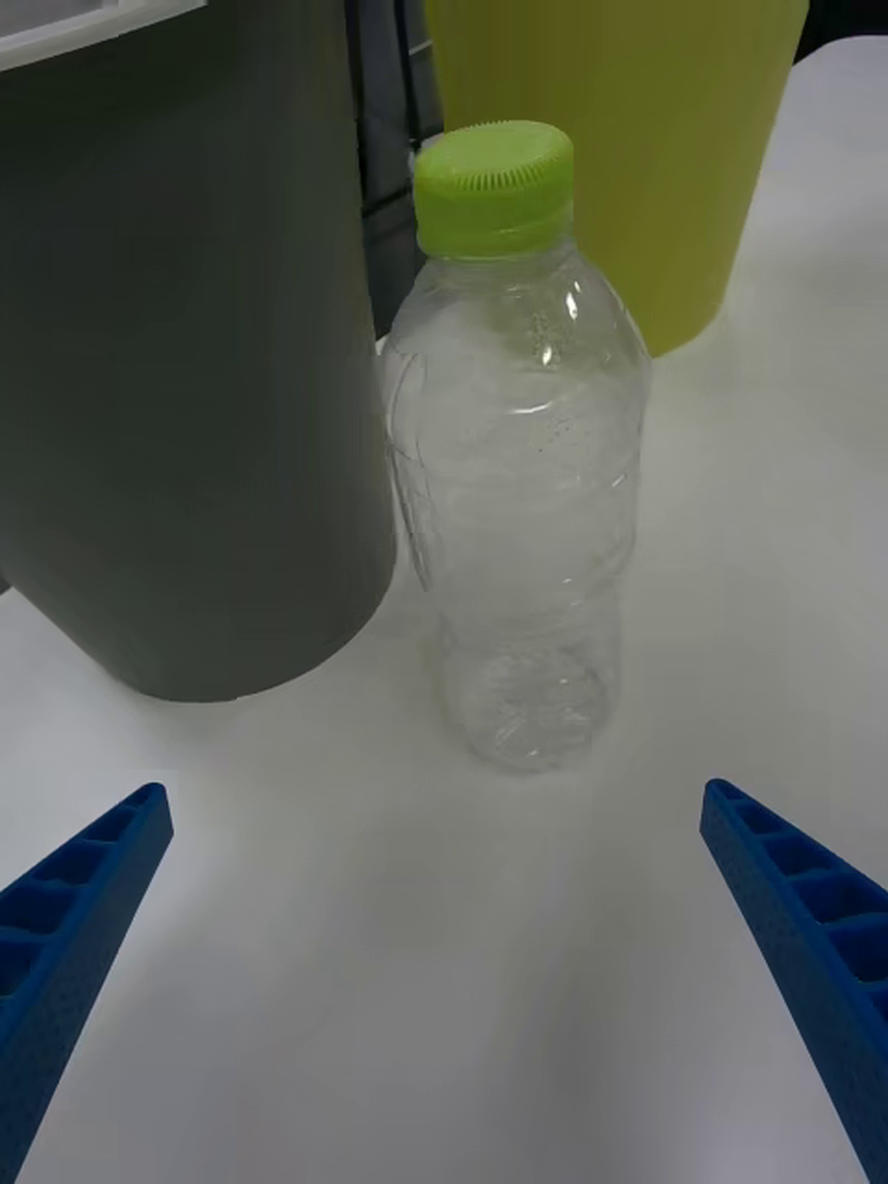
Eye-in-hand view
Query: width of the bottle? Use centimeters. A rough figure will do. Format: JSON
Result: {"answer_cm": 6}
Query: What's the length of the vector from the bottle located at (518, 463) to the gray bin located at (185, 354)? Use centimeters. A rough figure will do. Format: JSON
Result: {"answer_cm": 9}
